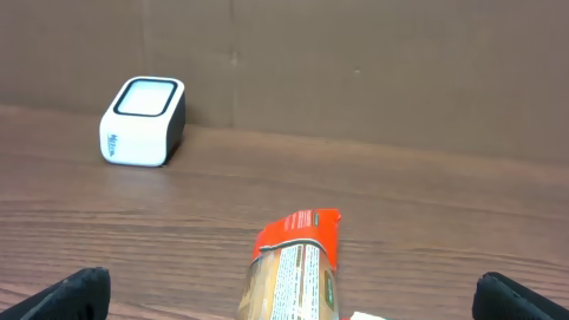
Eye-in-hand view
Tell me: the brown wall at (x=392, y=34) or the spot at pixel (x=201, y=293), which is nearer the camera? spot at pixel (x=201, y=293)
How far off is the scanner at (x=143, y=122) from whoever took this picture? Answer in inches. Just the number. 19.5
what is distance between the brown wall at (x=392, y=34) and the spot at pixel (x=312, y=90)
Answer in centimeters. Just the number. 14.4
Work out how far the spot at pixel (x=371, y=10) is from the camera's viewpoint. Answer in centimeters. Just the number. 53.2
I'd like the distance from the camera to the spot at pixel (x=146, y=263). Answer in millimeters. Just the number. 357
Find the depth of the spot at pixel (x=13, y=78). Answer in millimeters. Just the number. 676
